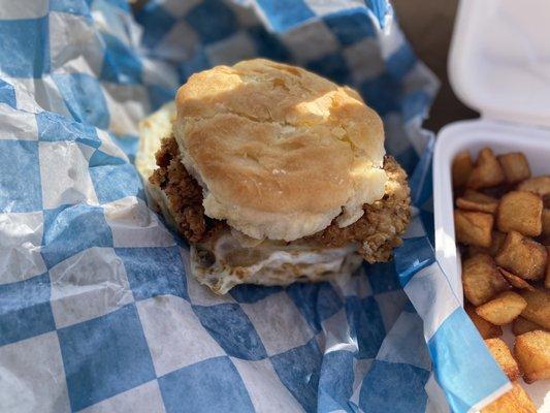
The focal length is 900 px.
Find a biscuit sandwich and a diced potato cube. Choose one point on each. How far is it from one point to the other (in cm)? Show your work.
Biscuit sandwich: pixel (272, 177), depth: about 37.1 cm
Diced potato cube: pixel (534, 355), depth: about 37.5 cm
Gap in the image plane: about 13.1 cm
Depth gap = 37.5 - 37.1 = 0.4 cm
Straight-line distance = sqrt(gap in the image plane^2 + depth gap^2) = sqrt(13.1^2 + 0.4^2) = 13.1 cm
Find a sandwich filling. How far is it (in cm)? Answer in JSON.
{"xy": [333, 236], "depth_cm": 39.1}
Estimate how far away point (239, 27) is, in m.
0.514
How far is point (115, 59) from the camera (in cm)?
48.8
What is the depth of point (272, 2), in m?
0.483
